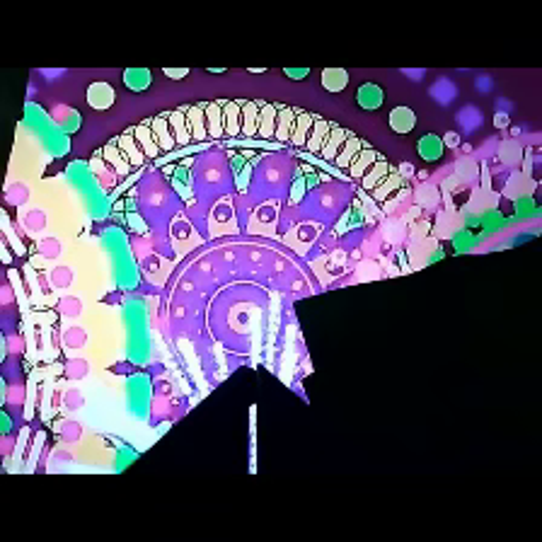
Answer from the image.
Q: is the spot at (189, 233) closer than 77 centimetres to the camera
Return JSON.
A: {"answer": true}
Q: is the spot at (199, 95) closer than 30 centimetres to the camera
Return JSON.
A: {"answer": false}
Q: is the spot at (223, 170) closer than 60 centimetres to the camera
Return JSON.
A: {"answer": true}
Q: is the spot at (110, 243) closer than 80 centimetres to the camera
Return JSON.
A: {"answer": true}
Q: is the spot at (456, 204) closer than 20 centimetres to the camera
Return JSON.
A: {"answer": false}
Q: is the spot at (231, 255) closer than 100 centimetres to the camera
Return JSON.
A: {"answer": true}
